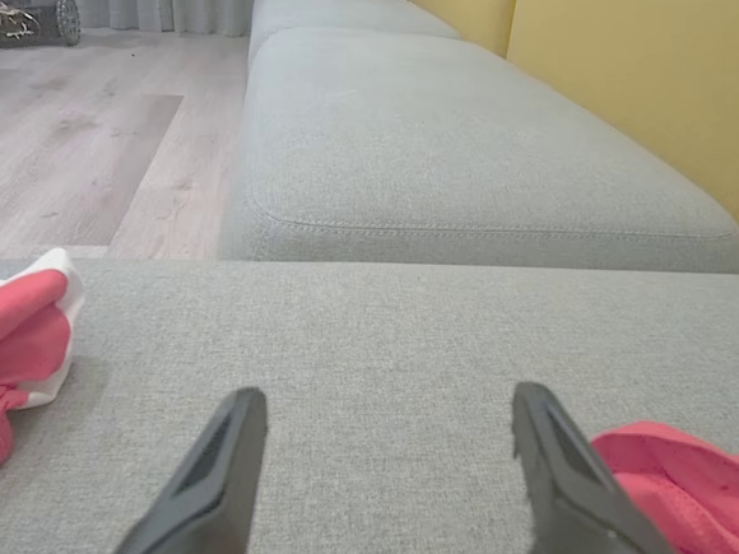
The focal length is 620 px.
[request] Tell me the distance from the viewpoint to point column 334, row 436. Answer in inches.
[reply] 10.4 in or so.
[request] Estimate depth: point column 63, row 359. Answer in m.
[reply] The camera is 0.279 m from point column 63, row 359.
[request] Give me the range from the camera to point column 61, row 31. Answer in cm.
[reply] Somewhere near 297.3 cm.
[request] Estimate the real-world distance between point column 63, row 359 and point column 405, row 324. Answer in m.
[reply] Just about 0.176 m.
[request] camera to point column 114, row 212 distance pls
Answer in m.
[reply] It's 1.383 m away.
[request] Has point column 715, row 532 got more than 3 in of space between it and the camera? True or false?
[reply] True.
